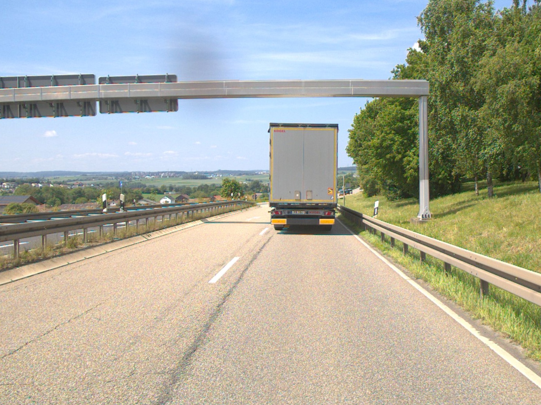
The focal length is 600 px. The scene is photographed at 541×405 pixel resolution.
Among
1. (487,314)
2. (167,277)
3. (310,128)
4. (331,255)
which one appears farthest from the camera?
(310,128)

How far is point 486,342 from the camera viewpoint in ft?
19.9

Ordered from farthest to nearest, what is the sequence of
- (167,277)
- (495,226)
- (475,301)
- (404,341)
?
1. (495,226)
2. (167,277)
3. (475,301)
4. (404,341)

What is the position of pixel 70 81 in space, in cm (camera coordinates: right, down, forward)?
(-1010, -586, 3077)

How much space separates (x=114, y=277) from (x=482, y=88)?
2011 cm

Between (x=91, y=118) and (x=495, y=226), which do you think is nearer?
(x=495, y=226)

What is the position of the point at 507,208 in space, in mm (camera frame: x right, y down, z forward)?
(9329, 241, 22961)

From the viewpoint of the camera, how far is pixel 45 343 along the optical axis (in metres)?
6.31

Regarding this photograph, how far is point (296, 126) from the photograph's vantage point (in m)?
21.5

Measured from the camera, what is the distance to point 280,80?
28.6 m

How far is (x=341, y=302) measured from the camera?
858cm

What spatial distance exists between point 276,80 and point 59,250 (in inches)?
635

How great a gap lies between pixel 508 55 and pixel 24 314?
2362 cm

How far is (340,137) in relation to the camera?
21.4 meters

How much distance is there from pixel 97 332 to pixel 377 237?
43.2ft

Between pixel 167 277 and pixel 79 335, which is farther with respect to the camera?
pixel 167 277

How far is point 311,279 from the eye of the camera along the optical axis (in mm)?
10829

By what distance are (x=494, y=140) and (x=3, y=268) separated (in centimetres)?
2438

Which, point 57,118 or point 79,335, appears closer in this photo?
point 79,335

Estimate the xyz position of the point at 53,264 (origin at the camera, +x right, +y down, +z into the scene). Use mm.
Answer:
(-4449, 1225, 12578)

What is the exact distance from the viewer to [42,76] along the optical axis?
30.5m

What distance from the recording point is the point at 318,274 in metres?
11.4

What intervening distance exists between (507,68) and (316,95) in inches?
341
